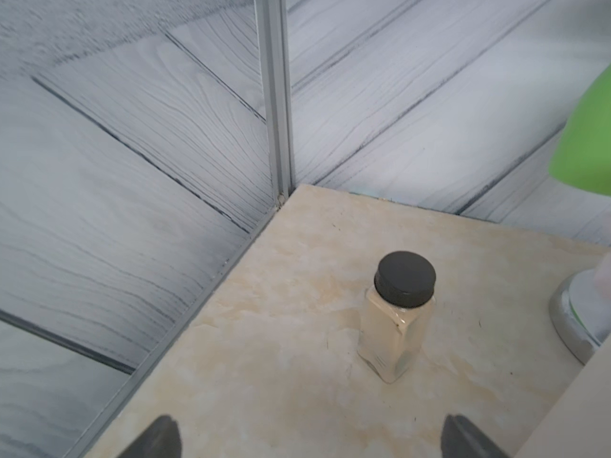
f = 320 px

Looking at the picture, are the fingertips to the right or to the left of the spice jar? left
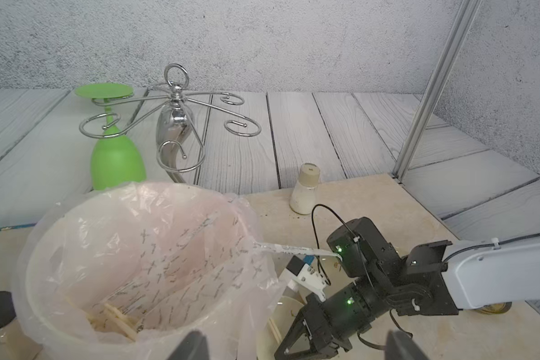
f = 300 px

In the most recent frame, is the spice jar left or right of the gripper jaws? left
